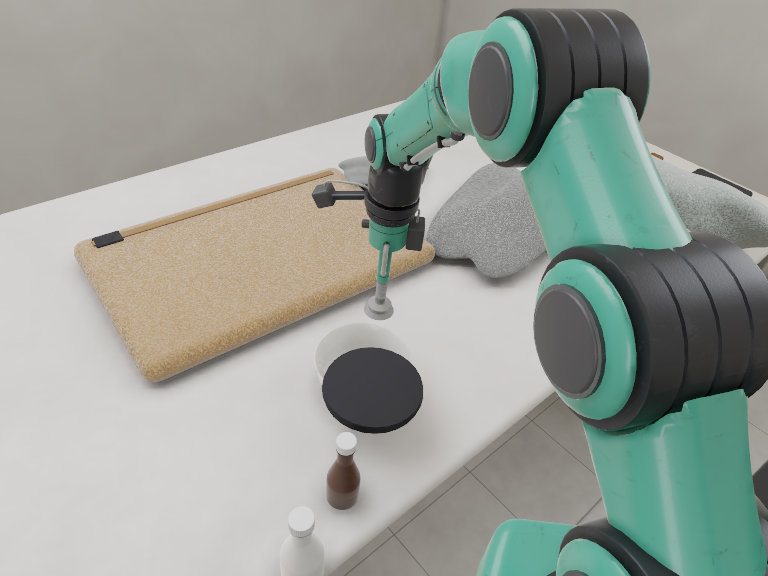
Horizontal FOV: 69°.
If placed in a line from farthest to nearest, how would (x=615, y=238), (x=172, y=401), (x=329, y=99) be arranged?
1. (x=329, y=99)
2. (x=172, y=401)
3. (x=615, y=238)

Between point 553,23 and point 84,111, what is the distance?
8.648 feet

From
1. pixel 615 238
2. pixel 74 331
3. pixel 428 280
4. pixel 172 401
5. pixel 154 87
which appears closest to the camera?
pixel 615 238

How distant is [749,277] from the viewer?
0.27m

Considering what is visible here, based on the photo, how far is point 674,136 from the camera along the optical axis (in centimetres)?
276.6

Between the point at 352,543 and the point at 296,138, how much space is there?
1314mm

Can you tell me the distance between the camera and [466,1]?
3.38 meters

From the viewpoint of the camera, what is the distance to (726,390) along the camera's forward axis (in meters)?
0.28

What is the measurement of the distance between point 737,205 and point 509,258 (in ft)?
1.89

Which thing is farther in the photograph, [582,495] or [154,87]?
[154,87]

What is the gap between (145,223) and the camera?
1.33 metres

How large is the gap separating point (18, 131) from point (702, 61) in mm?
2980

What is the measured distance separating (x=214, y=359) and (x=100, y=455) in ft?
0.86

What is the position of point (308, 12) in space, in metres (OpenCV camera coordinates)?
(-0.390, -1.422, 2.913)

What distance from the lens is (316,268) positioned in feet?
4.15

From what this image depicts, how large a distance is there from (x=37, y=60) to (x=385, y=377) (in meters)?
2.15

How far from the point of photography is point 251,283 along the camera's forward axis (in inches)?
47.60

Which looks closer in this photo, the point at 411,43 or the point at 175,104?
the point at 175,104

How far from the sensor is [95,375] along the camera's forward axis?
106.2cm

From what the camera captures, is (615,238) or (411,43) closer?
(615,238)

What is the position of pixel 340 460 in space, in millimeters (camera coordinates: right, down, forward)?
(-65, 256, 839)

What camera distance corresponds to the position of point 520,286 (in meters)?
1.37

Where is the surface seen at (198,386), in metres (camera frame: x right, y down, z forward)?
(-0.350, 0.186, 1.064)
